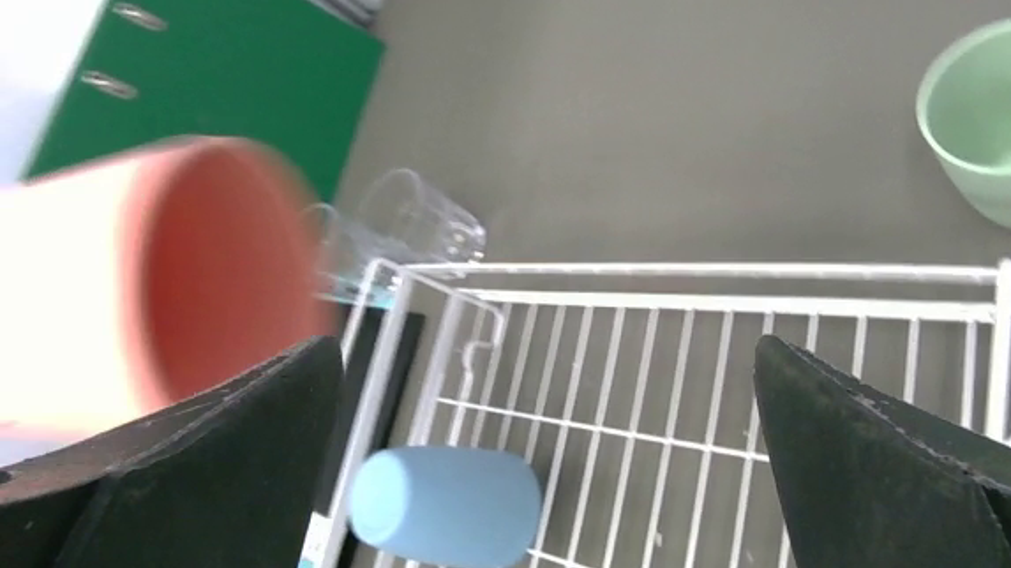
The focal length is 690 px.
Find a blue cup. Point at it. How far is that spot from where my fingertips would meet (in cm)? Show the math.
Where the fingertips would meet: pixel (547, 350), depth ≈ 14.9 cm
Blue cup: pixel (456, 507), depth ≈ 40.3 cm
Forward = object depth - fingertip depth = 40.3 - 14.9 = 25.4 cm
Right of the fingertips ≈ -6.0 cm
Down from the fingertips ≈ 12.6 cm
Distance = √(forward² + right² + down²) = √(25.4² + (-6.0)² + 12.6²) = 29.0 cm
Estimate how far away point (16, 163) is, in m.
0.686
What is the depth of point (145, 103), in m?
0.699
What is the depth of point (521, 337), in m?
0.575
